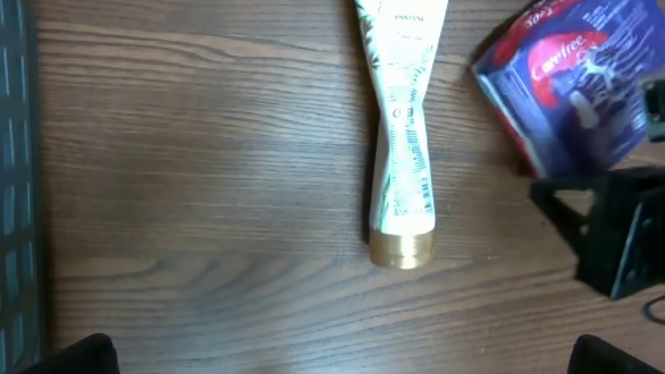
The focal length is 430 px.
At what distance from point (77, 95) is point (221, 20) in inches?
4.42

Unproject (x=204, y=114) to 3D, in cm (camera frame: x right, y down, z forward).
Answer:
(-9.2, -5.2, 31.2)

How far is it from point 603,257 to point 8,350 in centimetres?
33.6

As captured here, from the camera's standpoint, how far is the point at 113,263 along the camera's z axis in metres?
0.311

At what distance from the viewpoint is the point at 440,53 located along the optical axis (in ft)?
1.108

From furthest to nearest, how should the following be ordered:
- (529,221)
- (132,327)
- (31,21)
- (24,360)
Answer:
(529,221) > (132,327) > (31,21) > (24,360)

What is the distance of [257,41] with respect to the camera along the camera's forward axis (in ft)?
1.031

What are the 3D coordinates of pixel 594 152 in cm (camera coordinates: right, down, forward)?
(18.6, -2.4, 30.4)

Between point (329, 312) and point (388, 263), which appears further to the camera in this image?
point (329, 312)

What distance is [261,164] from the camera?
1.057 feet

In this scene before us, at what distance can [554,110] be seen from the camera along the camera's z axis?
0.294m

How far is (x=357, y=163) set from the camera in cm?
33.4

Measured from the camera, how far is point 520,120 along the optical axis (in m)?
0.302

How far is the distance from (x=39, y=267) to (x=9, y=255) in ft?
0.187

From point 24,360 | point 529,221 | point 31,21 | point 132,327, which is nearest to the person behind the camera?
point 24,360

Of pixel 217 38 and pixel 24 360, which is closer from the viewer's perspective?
pixel 24 360

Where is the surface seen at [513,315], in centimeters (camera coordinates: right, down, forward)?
(15.9, 11.3, 36.9)

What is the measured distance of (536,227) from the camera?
0.365 metres

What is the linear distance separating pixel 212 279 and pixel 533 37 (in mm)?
284

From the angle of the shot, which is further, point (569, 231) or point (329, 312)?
point (329, 312)

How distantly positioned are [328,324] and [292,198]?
0.106 m

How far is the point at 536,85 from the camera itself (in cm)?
29.0

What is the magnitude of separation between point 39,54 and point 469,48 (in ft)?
1.018
